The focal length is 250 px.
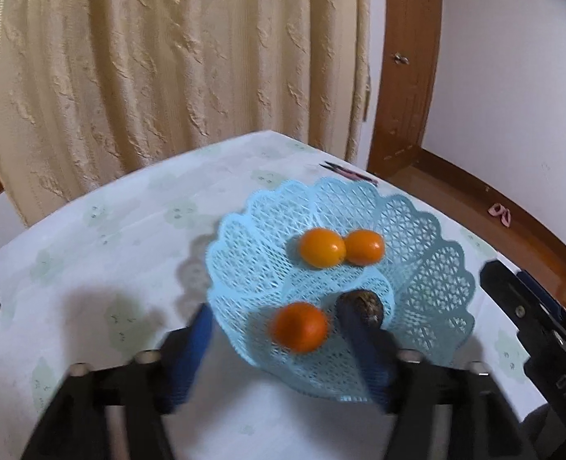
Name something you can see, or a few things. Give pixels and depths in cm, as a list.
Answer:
- basket (424, 233): 22.5 cm
- orange (299, 327): 15.1 cm

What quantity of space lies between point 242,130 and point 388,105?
1.102 metres

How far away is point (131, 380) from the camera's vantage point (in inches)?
2.32

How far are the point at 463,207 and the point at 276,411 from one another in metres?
2.226

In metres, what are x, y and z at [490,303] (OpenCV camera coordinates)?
(0.231, 0.077, 0.202)

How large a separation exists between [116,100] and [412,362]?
0.647 m

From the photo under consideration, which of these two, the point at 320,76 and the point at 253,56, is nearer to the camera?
the point at 253,56

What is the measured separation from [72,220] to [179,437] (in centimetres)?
34.1

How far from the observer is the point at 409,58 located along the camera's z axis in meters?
1.254

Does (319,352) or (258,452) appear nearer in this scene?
(258,452)

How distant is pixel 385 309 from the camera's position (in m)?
0.206

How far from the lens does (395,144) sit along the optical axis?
5.562ft

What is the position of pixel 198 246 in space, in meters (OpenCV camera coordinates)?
(-0.093, 0.017, 0.266)

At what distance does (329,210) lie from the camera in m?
0.269

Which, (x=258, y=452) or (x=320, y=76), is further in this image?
(x=320, y=76)

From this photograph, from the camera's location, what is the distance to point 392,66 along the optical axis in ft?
3.898

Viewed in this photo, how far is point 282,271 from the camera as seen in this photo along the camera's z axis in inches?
9.27

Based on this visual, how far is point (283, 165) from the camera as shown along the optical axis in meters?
0.403
